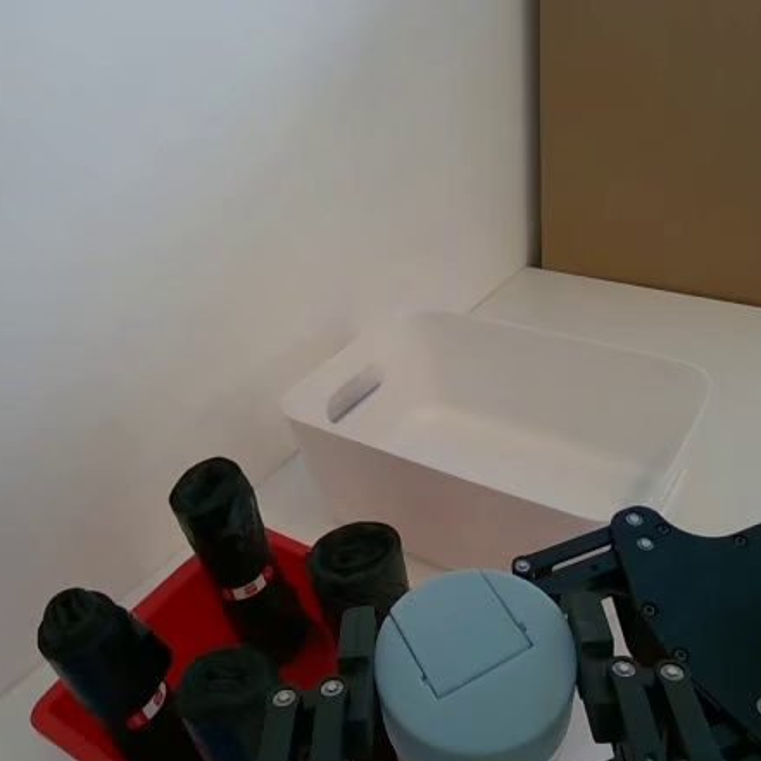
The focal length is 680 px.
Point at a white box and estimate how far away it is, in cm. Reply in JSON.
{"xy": [490, 439], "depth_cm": 65.5}
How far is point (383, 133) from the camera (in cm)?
67.4
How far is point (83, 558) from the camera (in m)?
0.503
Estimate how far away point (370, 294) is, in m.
0.717
